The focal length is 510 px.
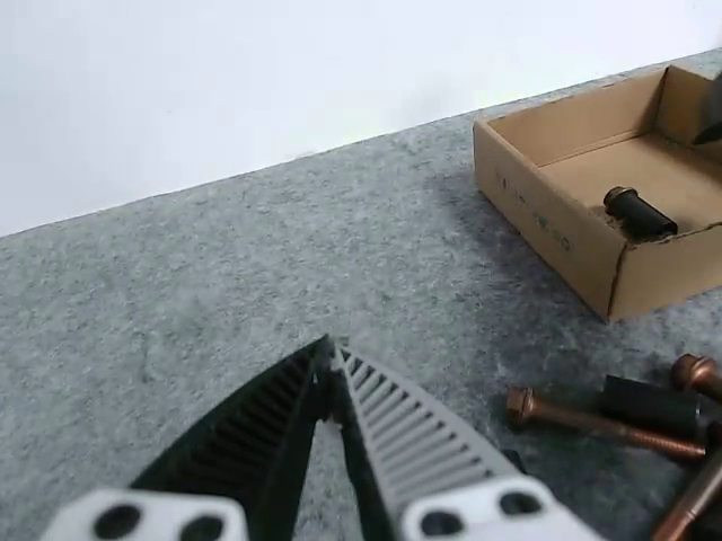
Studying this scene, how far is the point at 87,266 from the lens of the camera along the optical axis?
369 millimetres

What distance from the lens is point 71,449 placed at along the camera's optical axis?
0.25 metres

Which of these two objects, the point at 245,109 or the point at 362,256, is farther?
the point at 245,109

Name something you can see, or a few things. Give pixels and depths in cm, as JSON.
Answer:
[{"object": "white wall", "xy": [226, 80], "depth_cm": 44.1}]

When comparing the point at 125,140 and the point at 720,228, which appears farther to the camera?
the point at 125,140

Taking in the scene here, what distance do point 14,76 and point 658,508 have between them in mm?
501

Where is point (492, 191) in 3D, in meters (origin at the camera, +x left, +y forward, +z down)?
(-0.090, 0.346, -0.055)

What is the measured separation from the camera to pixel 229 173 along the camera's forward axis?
18.77 inches

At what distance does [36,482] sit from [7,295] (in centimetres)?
17.7

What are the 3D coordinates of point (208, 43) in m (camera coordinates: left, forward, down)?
(0.125, 0.421, -0.188)

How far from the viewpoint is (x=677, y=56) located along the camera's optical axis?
0.51 metres

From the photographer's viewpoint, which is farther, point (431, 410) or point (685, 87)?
point (685, 87)

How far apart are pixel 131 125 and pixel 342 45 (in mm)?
196

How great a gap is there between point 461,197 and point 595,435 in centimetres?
18.8

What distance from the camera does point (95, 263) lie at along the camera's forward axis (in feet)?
1.21

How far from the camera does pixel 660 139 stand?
1.271 ft

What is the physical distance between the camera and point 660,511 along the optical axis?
181 millimetres

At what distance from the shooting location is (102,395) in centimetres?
27.1
